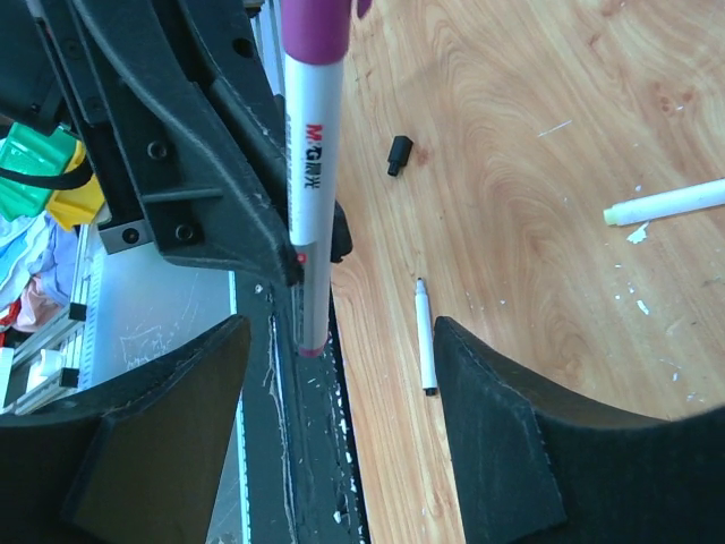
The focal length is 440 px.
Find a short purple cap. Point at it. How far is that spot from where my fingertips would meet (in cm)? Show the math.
Where the fingertips would meet: at (340, 327), depth ~ 14.9 cm
Short purple cap: at (315, 25), depth ~ 6.6 cm
Ahead = object depth - fingertip depth = 6.6 - 14.9 = -8.3 cm
Right of the fingertips ~ 0.0 cm
Down from the fingertips ~ -5.6 cm
Total distance = sqrt(ahead**2 + right**2 + down**2) = sqrt((-8.3)**2 + 0.0**2 + (-5.6)**2) = 10.0 cm
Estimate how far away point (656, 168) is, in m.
0.252
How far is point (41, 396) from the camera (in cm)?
70.0
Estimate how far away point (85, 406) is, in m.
0.073
